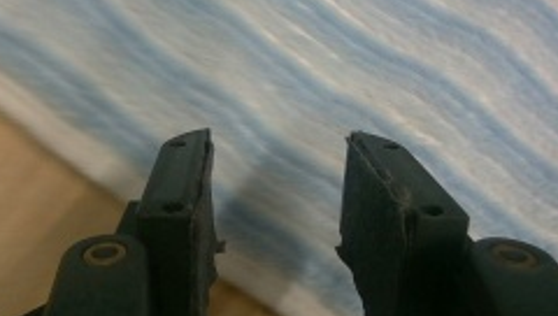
> What's the depth of the spot at pixel <261, 166> in this frame? Give it in mm.
133 mm
> What's the depth of the spot at pixel <180, 307> in this frame? Give it in mm.
75 mm
> What's the depth of the towel at pixel <438, 19> in this frame? Give it in mm.
150 mm
> What's the depth of the spot at pixel <196, 115> in this frame? Give it in mm.
132 mm
> What's the depth of the spot at pixel <26, 119> in this frame? Give it in mm.
121 mm
> What's the depth of the spot at pixel <191, 26> in this frame? Give it in mm.
135 mm
> Along the viewing direction, how far away is the spot at pixel <510, 177>? Give it in mm.
147 mm
